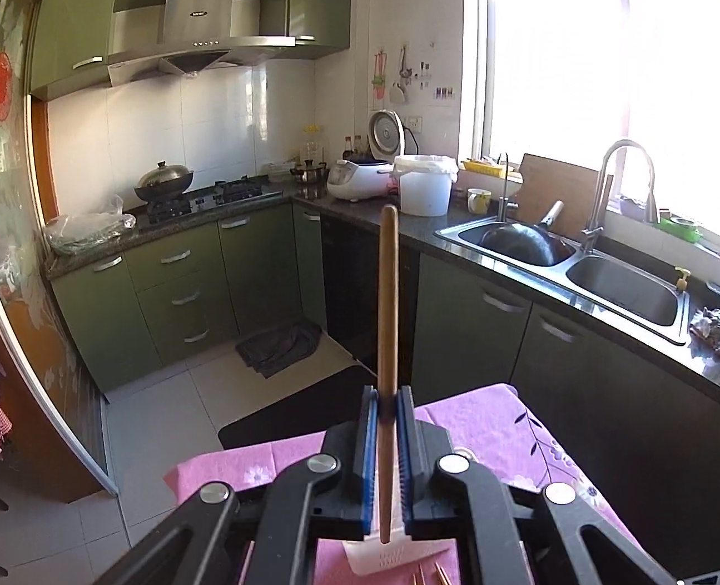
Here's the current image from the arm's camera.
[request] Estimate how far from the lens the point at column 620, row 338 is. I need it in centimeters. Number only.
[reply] 58.3
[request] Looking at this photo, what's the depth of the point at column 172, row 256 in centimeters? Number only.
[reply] 140.5
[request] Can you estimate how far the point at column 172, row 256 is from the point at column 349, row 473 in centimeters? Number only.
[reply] 160.1
